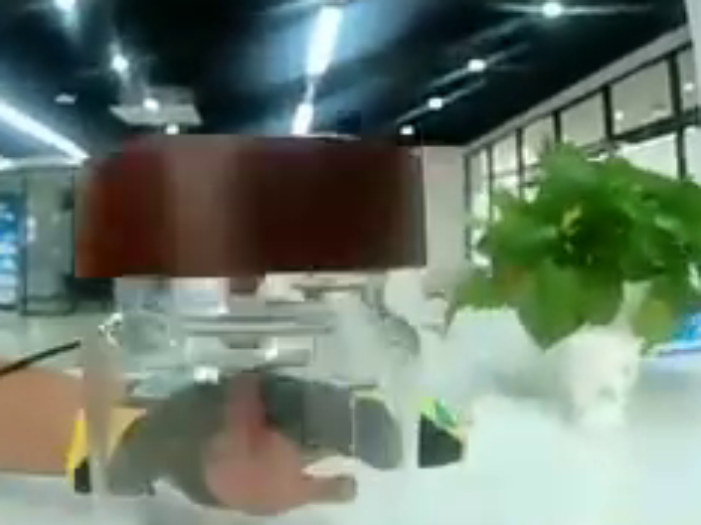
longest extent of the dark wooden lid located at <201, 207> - 66 mm
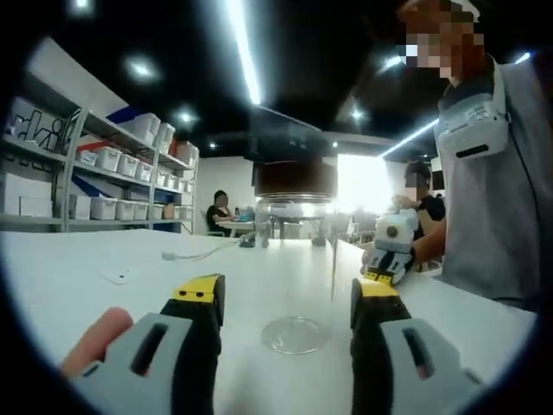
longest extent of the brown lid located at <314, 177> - 70 mm
